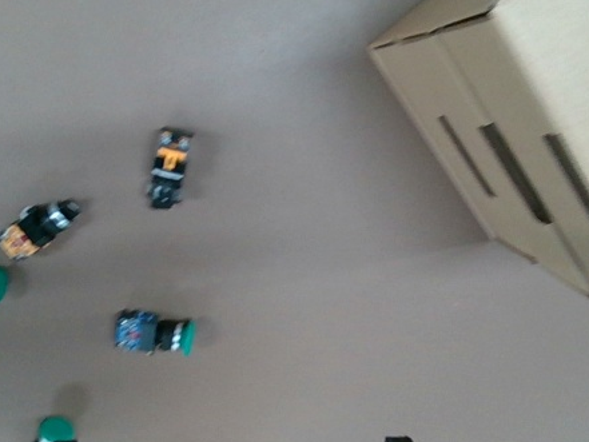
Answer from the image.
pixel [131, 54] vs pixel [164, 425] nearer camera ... Pixel [131, 54]
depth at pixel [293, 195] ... 52.8 cm
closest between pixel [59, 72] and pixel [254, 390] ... Pixel [59, 72]
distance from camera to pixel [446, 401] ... 61.0 cm
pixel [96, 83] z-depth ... 48.0 cm
